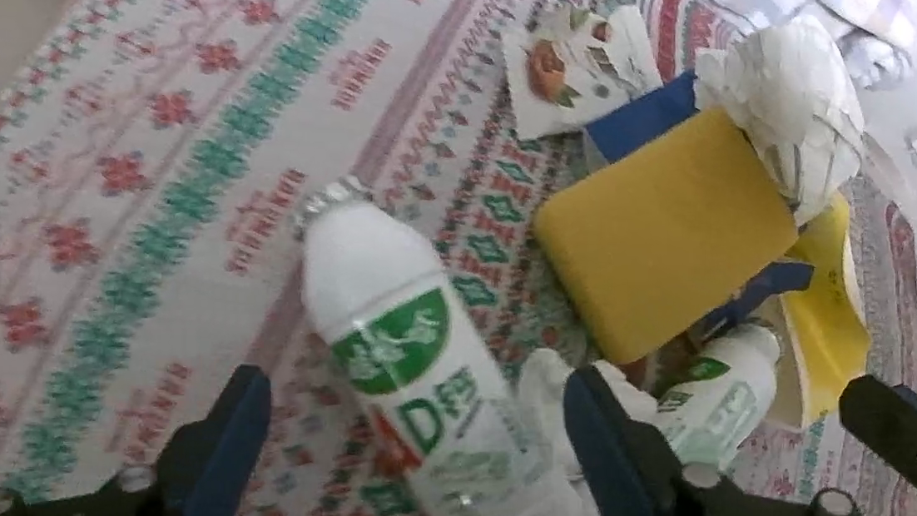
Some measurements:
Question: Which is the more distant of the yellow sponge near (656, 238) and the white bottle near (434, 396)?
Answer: It's the yellow sponge.

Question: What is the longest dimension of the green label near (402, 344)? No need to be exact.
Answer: I'd say 3cm.

